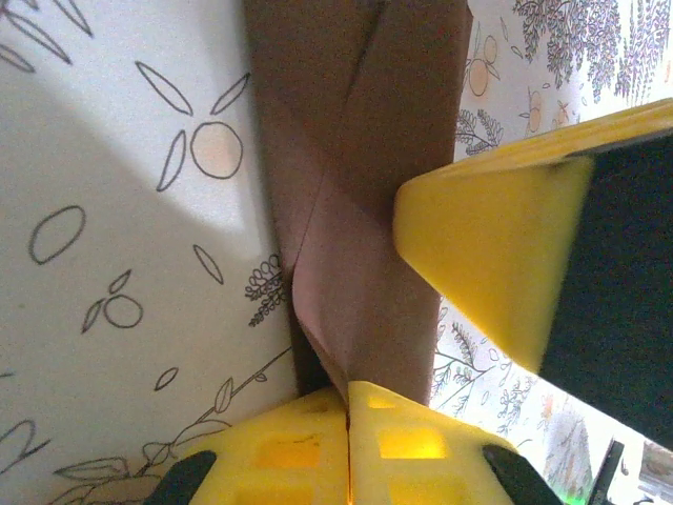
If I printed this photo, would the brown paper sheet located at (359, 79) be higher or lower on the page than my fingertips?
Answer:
In the photo, the brown paper sheet located at (359, 79) appears higher than the fingertips.
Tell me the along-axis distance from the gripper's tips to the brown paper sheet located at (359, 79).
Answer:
About 2.2 centimetres, forward only.
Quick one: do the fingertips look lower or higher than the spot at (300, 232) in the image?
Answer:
The fingertips are lower in the image.
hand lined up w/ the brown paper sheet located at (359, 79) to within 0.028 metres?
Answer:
No.
